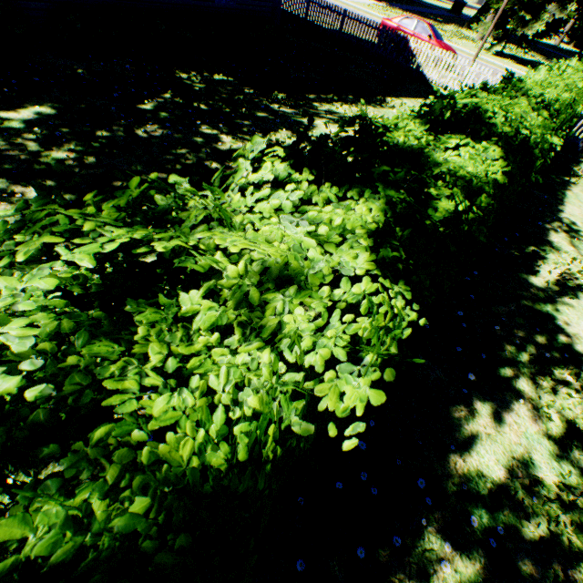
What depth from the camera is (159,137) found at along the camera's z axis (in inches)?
245

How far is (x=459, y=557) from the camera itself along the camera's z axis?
2.72 m

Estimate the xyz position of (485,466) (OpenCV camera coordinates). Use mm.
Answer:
(2188, 1982, 3295)

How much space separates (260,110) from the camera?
816 centimetres

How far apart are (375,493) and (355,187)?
2.88m

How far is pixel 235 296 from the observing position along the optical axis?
3.98 ft

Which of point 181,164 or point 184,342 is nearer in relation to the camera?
point 184,342

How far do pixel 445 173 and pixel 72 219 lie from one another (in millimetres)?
5041

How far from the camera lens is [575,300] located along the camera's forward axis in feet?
18.5

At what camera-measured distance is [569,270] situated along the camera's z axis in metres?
6.20

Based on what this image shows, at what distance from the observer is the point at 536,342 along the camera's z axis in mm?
4691

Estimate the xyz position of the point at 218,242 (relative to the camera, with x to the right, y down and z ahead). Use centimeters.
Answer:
(-30, -20, 120)

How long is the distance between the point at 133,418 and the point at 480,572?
3.57m

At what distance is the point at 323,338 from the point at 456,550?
303 centimetres

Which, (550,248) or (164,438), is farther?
(550,248)

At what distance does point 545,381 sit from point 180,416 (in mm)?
5260

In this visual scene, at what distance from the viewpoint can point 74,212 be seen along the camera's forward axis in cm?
125

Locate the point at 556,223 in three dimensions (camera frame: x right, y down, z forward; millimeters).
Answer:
(6851, -1757, 7547)

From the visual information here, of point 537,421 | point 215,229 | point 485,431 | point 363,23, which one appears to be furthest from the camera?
point 363,23

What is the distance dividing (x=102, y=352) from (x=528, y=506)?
4.37 metres

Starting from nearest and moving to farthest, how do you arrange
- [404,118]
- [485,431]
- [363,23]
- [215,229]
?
[215,229], [404,118], [485,431], [363,23]

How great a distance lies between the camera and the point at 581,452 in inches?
144

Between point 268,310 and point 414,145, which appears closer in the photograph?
point 268,310
